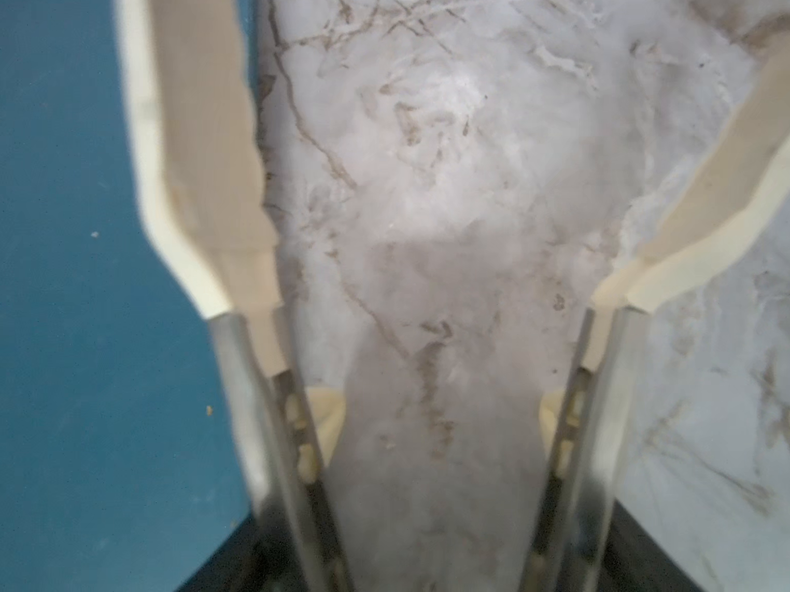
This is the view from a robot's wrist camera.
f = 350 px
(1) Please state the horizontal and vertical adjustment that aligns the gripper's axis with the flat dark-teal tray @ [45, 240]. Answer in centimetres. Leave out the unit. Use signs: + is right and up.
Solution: (-11.5, 5.1)
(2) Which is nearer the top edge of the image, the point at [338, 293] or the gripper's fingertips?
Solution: the point at [338, 293]
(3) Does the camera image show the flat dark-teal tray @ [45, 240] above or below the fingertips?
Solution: above
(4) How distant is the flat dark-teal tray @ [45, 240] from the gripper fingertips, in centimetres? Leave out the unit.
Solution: 13.1
